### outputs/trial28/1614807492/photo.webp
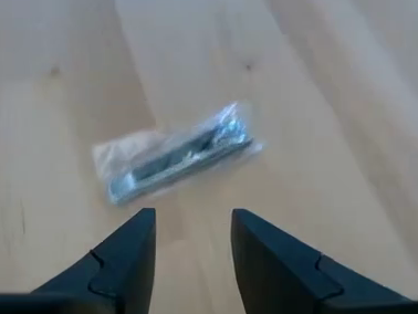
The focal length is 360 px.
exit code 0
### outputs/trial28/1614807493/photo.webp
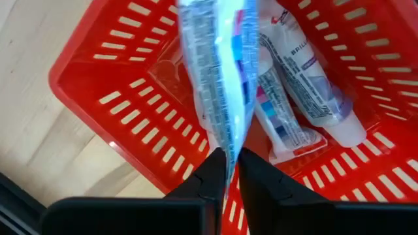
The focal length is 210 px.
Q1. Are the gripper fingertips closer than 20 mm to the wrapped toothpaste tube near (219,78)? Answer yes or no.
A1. no

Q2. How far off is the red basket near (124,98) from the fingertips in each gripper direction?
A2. left: 57 mm, up: 27 mm, forward: 14 mm

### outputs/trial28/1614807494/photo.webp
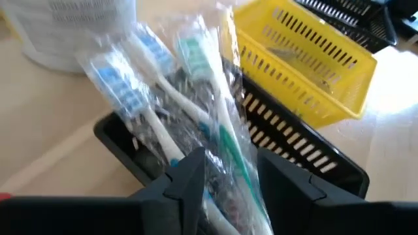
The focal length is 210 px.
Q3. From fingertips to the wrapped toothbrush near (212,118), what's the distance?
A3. 35 mm

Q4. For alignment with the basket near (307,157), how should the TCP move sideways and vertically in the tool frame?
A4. right: 67 mm, down: 31 mm

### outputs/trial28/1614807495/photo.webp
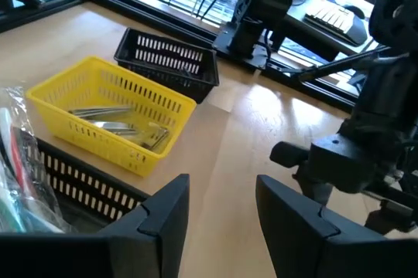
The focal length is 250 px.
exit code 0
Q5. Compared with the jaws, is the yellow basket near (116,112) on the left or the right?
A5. left

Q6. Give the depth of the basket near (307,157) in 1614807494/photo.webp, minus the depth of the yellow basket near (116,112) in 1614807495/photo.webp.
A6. -156 mm

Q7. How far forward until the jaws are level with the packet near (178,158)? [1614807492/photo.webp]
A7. 79 mm

